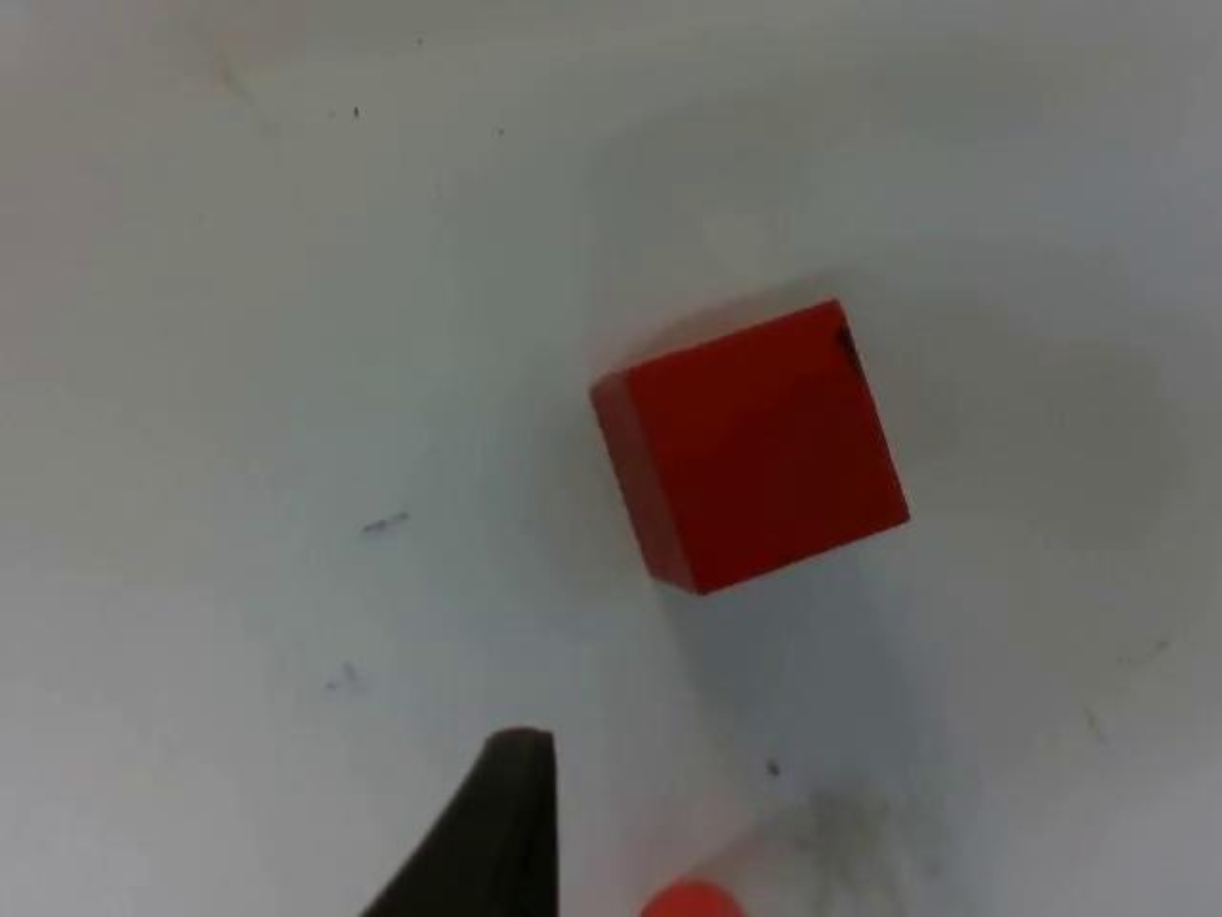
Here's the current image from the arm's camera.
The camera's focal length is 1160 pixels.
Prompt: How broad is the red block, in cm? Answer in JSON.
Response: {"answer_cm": 6.1}

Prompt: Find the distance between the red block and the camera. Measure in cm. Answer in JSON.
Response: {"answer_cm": 23.8}

